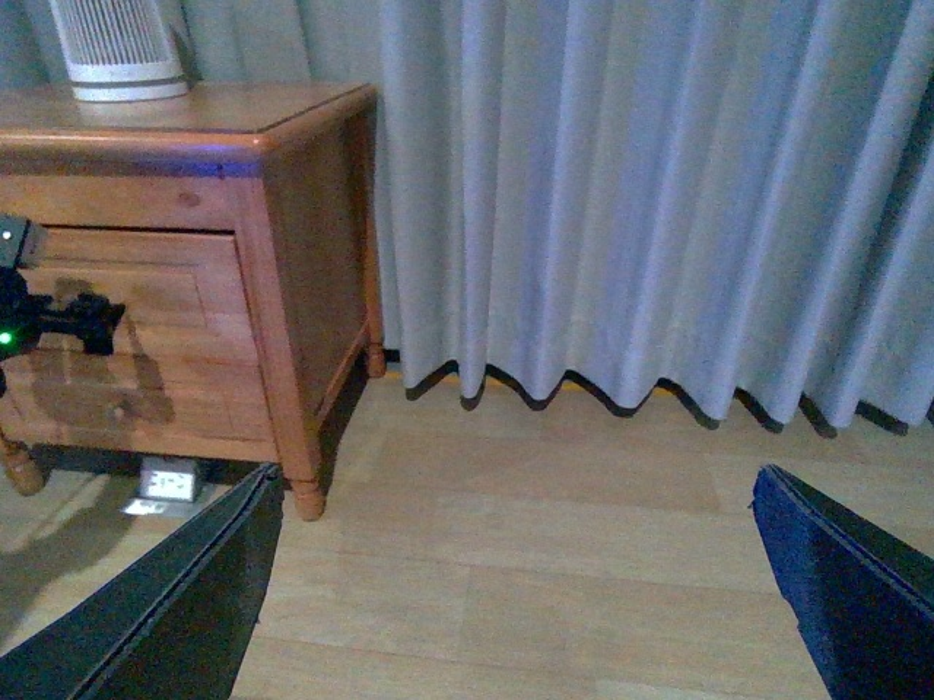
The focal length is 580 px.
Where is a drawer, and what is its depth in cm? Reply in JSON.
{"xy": [56, 200], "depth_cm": 58.3}
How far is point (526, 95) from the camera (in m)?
0.789
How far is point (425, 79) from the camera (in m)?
0.796
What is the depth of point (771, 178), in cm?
73.5
